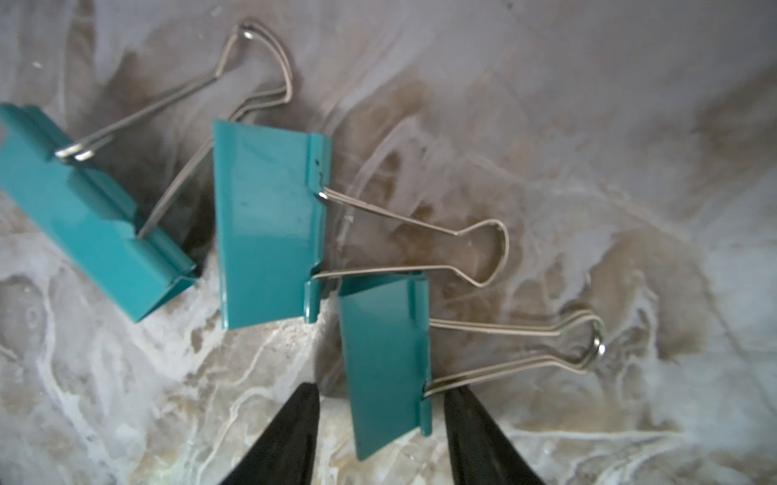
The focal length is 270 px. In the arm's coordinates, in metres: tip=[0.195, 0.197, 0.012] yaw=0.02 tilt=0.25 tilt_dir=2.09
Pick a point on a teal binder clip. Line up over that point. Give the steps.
Teal binder clip: pixel (387, 322)
Going straight down, the gripper lands at: (384, 395)
Error right in the picture ~ 0.002 m
Error up in the picture ~ 0.034 m
Picture right, in the arm's axes = (cos(yaw), sin(yaw)) = (cos(0.02), sin(0.02)) = (1.000, 0.020)
Picture up, in the arm's axes = (-sin(yaw), cos(yaw)) = (-0.020, 1.000)
Move = error right * picture right + error up * picture up = 0.002 * (1.000, 0.020) + 0.034 * (-0.020, 1.000) = (0.001, 0.034) m
Goal = tip + move = (0.195, 0.197) + (0.001, 0.034) = (0.196, 0.231) m
Length of the move = sqrt(0.001**2 + 0.034**2) = 0.034 m
Lined up before moving (within 0.02 m)? 0.034 >= 0.02, so no
